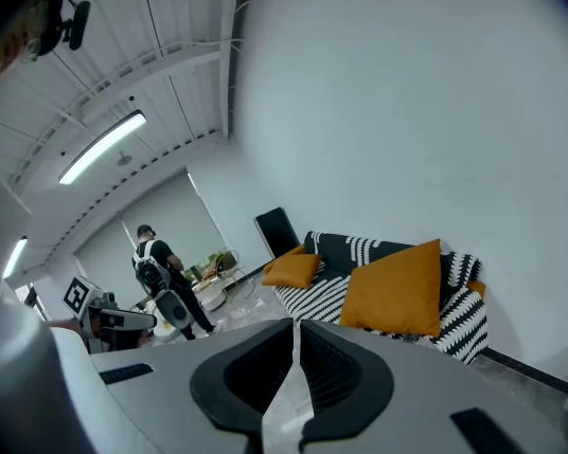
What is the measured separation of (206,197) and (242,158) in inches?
39.14

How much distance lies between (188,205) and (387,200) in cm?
312.4

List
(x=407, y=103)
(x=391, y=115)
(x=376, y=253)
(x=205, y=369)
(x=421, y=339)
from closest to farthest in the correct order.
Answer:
(x=205, y=369), (x=421, y=339), (x=407, y=103), (x=391, y=115), (x=376, y=253)

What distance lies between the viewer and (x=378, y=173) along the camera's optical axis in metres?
0.69

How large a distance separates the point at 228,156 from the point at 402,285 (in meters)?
3.25

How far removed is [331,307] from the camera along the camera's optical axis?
2.989 ft

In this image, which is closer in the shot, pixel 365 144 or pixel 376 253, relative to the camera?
pixel 365 144

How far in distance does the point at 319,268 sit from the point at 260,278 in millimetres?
1599

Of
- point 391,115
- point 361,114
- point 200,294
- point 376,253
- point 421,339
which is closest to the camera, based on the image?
point 421,339

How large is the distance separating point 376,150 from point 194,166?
121.35 inches

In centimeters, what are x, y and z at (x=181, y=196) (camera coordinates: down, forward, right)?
(-59.3, 278.5, -192.2)

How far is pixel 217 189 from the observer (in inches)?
113.01

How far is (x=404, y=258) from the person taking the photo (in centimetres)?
58.4

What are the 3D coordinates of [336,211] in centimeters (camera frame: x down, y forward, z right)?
(-12.1, 116.1, 38.8)

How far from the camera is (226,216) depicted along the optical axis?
2.91 meters

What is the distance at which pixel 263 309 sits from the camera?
1904mm

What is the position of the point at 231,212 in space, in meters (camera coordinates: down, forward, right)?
(-0.278, 2.926, -0.966)

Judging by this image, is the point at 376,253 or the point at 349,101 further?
the point at 376,253

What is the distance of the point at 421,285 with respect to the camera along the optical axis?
1.441 feet

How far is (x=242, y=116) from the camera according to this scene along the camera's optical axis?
2.03m

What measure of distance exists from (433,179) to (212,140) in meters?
3.44

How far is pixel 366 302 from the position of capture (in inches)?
24.57

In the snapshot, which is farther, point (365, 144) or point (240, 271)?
point (240, 271)
